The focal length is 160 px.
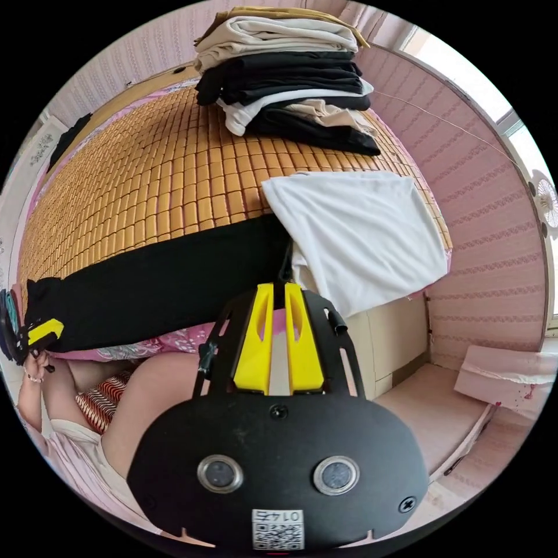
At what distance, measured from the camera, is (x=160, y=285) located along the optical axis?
0.653ft

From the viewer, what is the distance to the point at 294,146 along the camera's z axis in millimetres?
250

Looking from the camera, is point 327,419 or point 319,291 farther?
point 319,291

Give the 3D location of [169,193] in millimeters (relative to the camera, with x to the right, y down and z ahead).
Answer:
(-190, -156, 215)

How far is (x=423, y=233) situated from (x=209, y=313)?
40.4 centimetres

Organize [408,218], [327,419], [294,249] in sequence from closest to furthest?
1. [327,419]
2. [294,249]
3. [408,218]

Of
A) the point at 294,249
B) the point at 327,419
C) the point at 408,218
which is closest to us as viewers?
the point at 327,419

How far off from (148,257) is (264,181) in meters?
0.206

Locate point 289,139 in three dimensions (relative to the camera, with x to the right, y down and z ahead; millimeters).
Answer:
(17, -286, 247)

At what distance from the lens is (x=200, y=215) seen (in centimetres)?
21.6

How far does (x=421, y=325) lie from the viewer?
87.5cm

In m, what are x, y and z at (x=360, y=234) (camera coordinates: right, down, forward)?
(0.116, -0.074, 0.217)

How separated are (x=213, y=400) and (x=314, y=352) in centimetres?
4.7

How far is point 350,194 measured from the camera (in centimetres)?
22.1

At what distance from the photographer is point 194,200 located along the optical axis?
0.712ft

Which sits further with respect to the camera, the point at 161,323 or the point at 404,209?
the point at 404,209

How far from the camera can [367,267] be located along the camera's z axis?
0.698 ft

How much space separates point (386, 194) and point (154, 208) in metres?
0.411

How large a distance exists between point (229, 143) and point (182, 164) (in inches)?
3.79

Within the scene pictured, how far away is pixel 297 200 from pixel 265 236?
66 millimetres

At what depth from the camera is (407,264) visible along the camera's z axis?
22.7 cm

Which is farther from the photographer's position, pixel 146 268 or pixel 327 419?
pixel 146 268

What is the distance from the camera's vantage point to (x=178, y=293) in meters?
0.202
